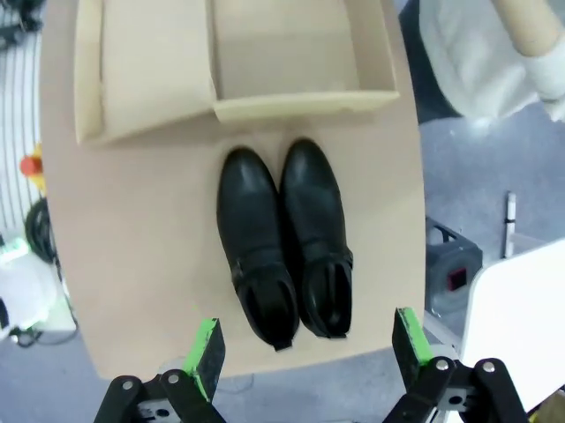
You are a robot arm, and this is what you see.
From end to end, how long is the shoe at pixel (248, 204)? 25.4 centimeters
